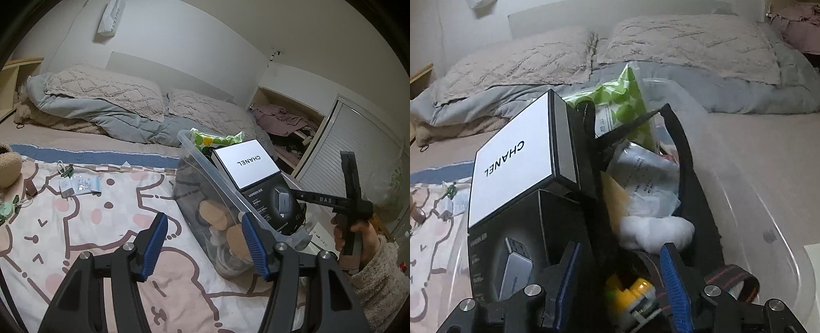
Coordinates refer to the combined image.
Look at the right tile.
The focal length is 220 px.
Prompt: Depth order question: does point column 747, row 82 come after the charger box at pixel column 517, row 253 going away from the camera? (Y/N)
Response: Y

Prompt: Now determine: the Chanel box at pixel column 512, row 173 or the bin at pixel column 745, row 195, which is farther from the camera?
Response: the bin

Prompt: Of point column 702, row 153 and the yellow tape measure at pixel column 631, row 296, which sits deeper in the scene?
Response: point column 702, row 153

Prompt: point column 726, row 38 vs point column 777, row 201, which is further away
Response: point column 726, row 38

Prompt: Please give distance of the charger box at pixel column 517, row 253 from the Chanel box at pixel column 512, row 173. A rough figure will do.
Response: 61 mm

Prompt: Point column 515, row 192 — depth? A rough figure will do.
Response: 142 mm

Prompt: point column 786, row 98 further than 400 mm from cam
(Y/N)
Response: Y

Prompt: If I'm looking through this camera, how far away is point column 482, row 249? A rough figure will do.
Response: 137 mm

